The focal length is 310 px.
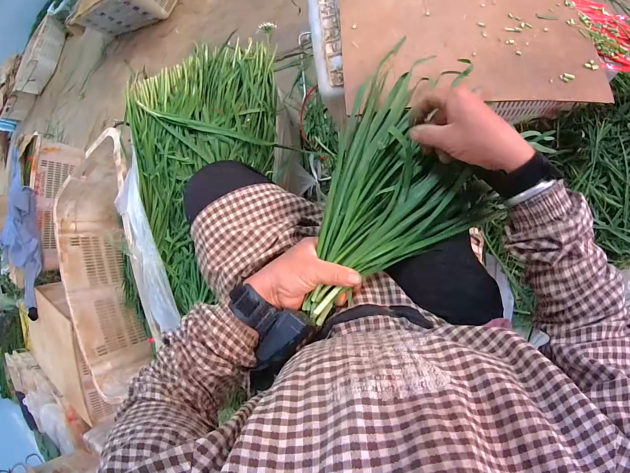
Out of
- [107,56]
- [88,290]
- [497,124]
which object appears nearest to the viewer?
[497,124]

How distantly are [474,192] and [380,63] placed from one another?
0.248 meters

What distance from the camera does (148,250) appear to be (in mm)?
544

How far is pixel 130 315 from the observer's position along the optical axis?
955 millimetres

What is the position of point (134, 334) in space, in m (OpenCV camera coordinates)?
(-0.667, 0.341, 0.942)

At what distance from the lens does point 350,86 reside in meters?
0.432

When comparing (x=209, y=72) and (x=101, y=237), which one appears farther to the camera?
(x=101, y=237)

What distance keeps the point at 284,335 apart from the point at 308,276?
0.069 m

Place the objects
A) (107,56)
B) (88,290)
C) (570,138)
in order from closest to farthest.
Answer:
1. (570,138)
2. (88,290)
3. (107,56)

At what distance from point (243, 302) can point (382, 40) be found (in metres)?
0.431

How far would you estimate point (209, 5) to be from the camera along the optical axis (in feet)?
3.412

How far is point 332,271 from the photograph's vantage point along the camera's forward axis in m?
0.331

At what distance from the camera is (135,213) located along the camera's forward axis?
0.561m

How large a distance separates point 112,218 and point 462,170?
3.772ft

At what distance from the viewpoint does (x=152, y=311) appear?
0.531m

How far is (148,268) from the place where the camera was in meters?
0.532

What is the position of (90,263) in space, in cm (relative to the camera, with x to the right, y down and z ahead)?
(-80.3, 8.7, 88.1)

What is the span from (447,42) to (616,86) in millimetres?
512

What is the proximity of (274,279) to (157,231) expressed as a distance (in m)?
0.411

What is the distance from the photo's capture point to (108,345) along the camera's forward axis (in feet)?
2.783

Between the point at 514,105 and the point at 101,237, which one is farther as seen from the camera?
the point at 101,237

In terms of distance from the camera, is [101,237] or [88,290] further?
[101,237]

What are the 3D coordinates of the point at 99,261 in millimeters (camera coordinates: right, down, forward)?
(-782, 83, 917)
